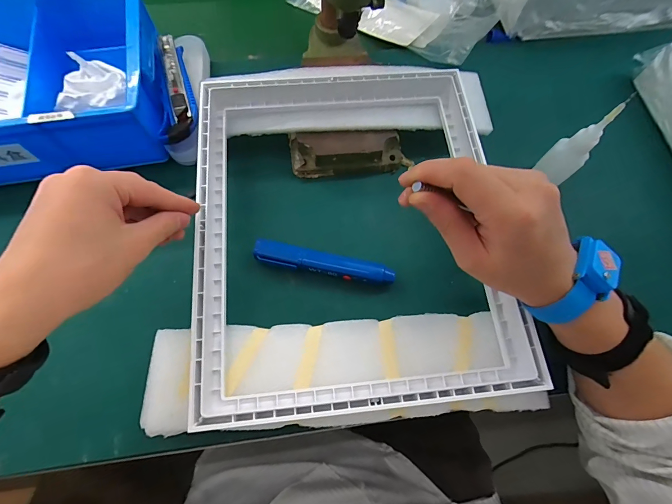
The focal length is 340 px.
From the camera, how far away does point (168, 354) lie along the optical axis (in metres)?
0.289

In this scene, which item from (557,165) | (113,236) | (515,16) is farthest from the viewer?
(515,16)

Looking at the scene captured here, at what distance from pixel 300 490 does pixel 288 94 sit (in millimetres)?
476

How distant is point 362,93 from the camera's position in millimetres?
370

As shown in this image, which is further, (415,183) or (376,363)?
(376,363)

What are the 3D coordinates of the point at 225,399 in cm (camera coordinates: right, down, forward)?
(-8.7, 11.6, 27.2)

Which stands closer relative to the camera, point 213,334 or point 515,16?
point 213,334

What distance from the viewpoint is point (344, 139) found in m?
0.374

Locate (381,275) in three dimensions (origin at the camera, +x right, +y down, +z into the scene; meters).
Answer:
(0.045, 0.024, 0.341)

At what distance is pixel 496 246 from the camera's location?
0.701 ft

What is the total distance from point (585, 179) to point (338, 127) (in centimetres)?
38.3

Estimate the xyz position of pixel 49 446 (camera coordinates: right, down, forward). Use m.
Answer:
(-0.248, 0.169, 0.299)

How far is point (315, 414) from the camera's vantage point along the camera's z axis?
10.07 inches

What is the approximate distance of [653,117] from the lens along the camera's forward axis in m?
0.414

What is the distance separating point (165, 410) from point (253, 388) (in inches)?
2.79

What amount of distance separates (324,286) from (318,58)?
0.276 m

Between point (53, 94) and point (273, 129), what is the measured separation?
0.770 feet

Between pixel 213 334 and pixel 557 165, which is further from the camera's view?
pixel 557 165

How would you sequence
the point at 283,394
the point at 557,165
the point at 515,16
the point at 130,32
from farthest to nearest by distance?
the point at 515,16, the point at 557,165, the point at 130,32, the point at 283,394

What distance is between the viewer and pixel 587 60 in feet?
1.570

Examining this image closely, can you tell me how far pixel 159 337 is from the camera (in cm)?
29.3

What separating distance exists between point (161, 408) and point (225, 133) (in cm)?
26.3

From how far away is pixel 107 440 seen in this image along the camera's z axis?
0.979ft
